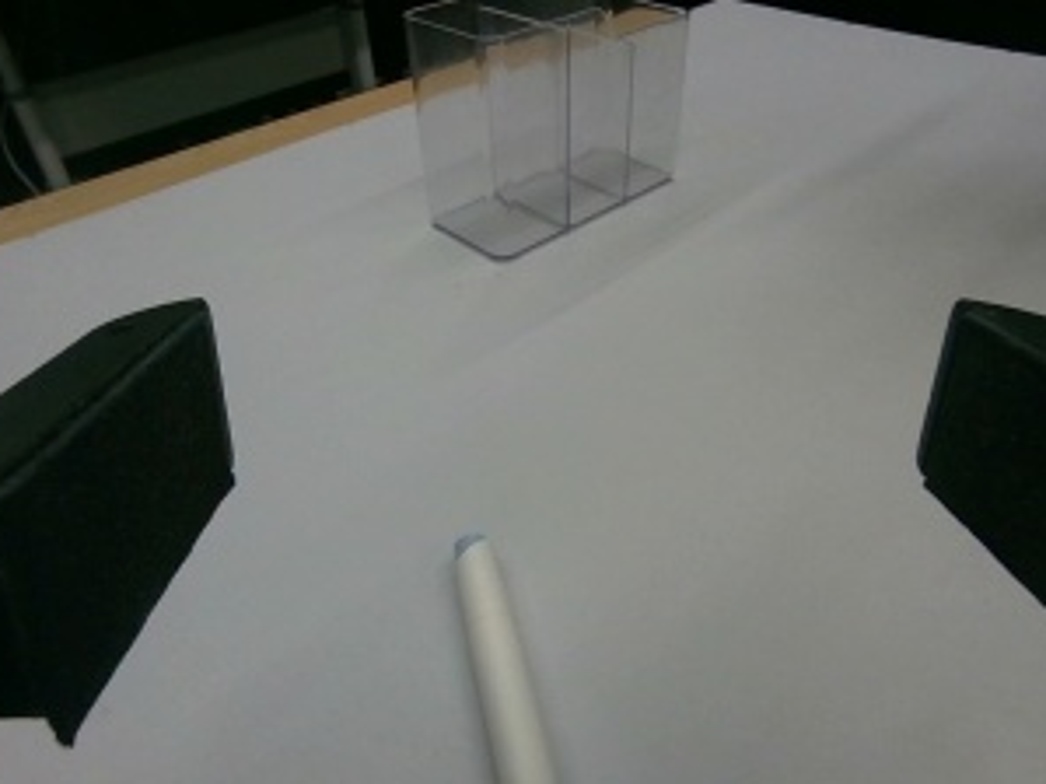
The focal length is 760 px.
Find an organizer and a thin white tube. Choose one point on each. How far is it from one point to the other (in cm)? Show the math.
Organizer: pixel (543, 57), depth ≈ 31.8 cm
Thin white tube: pixel (502, 680), depth ≈ 18.8 cm
Gap in the image plane ≈ 20.8 cm
Depth gap = 31.8 - 18.8 = 13.0 cm
Straight-line distance = √(gap in the image plane² + depth gap²) = √(20.8² + 13.0²) = 24.5 cm
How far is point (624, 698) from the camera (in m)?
0.193
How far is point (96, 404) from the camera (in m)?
0.069
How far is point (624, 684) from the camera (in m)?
0.196
